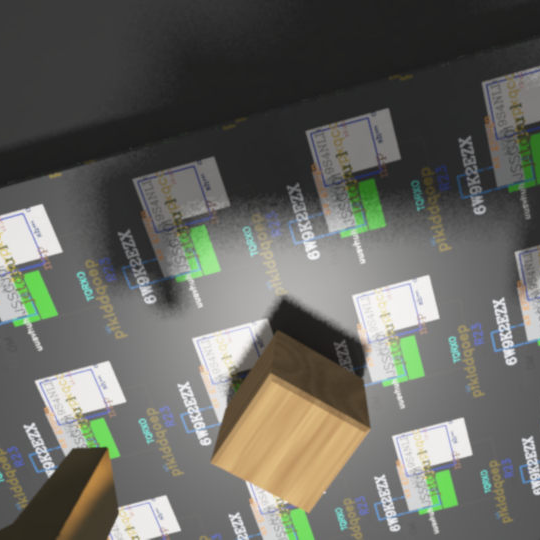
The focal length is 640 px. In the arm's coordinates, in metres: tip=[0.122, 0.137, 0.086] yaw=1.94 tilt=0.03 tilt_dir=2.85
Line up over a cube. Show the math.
Cube: pixel (292, 423)
Spot straight below the gripper: (335, 349)
Error right in the picture ≈ -0.012 m
Error up in the picture ≈ -0.007 m
Picture right, in the arm's axes = (cos(yaw), sin(yaw)) = (cos(1.94), sin(1.94)) = (-0.361, 0.933)
Picture up, in the arm's axes = (-sin(yaw), cos(yaw)) = (-0.933, -0.361)
Move = error right * picture right + error up * picture up = -0.012 * (-0.361, 0.933) + (-0.007) * (-0.933, -0.361) = (0.011, -0.009) m
Goal = tip + move = (0.122, 0.137) + (0.011, -0.009) = (0.133, 0.128) m
Length of the move = sqrt(0.011^2 + (-0.009)^2) = 0.014 m
Already lined up (within 0.02 m)? 0.014 < 0.02, so yes
